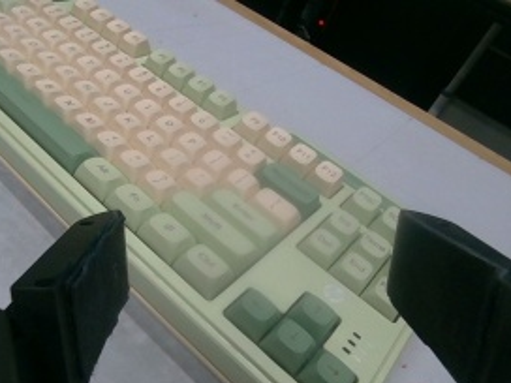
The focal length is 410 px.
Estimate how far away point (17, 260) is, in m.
0.184
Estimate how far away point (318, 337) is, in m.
0.170
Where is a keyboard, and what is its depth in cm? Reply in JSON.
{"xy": [262, 228], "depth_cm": 19.8}
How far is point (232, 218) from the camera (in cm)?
20.0
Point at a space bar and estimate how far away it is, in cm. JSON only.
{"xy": [64, 145], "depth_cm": 20.3}
